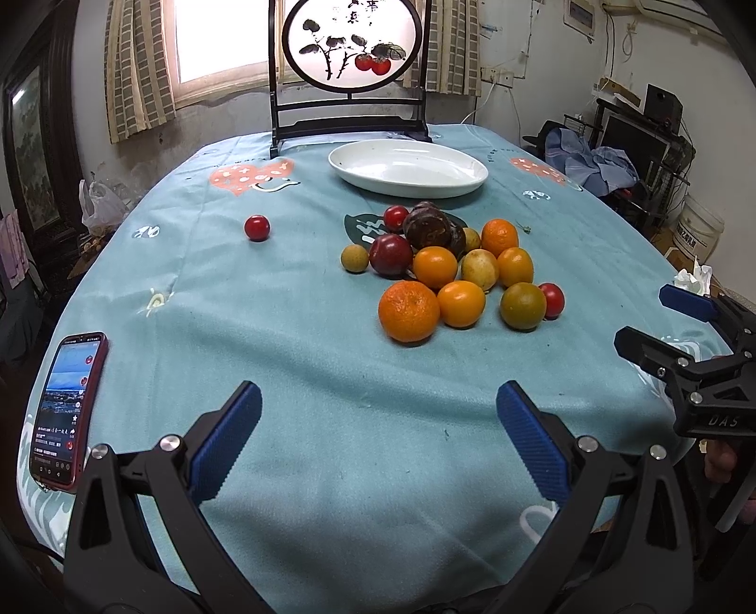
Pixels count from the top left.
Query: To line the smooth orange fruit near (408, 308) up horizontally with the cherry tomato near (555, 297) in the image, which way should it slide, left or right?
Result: right
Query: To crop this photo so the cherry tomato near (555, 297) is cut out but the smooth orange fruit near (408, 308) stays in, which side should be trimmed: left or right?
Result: right
